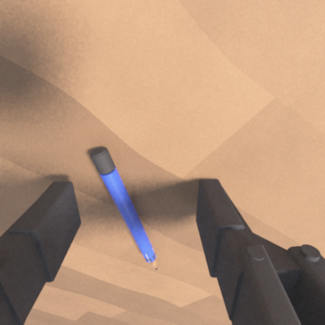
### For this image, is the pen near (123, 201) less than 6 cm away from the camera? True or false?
false

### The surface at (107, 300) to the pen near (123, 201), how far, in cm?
~17.0 cm

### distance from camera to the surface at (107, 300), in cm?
~21.3 cm

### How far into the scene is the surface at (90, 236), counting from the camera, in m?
~0.138 m

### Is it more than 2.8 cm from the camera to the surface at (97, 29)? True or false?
true

